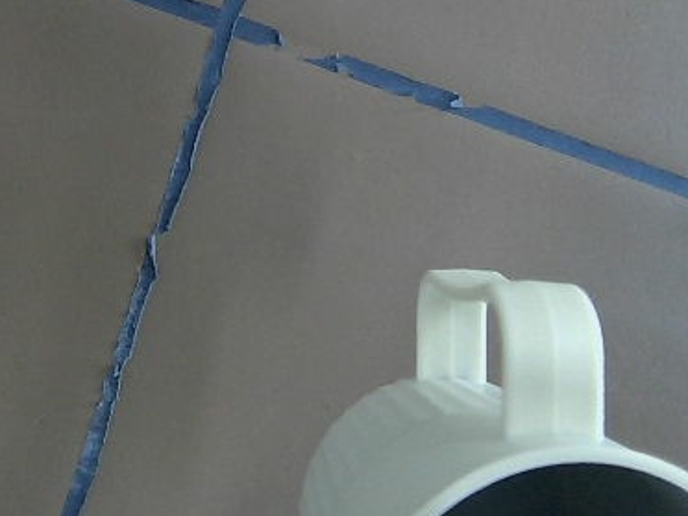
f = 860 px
estimated depth of point <454, 100>: 17.1 inches.
camera-to-point <167, 213> distance: 15.8 inches.
point <426, 252> camera range: 17.5 inches.
distance camera to point <618, 389>: 19.4 inches.
Euclidean distance point <618, 389> to point <167, 213>: 10.5 inches.
point <330, 282> z-depth: 16.9 inches.
line length point <330, 282> to point <607, 232>: 6.2 inches.
more distant of point <198, 267> / point <607, 232>: Point <607, 232>.
